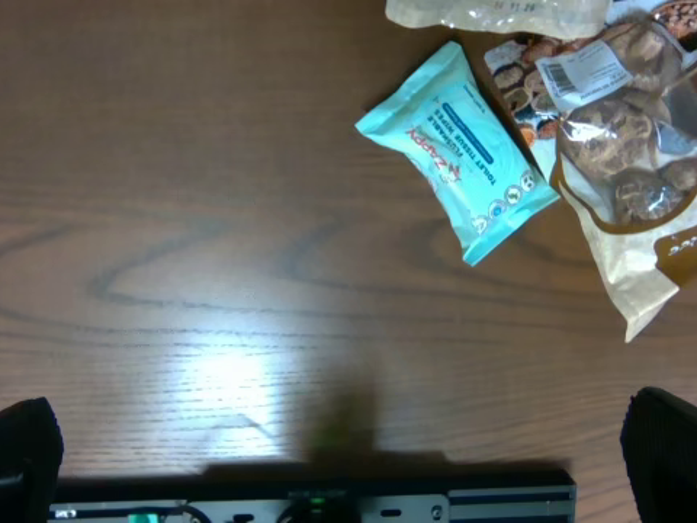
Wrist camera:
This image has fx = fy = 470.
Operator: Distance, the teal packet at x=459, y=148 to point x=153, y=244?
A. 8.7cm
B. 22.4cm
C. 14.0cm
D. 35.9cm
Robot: B.
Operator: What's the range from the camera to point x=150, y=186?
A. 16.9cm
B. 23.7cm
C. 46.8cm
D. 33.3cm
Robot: D.
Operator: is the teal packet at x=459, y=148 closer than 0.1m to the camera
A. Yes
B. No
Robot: B.
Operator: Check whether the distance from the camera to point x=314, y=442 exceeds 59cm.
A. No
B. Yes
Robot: A.
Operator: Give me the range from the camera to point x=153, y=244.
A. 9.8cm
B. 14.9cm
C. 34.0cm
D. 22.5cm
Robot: C.
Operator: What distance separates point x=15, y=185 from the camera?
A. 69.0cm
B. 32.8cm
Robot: B.
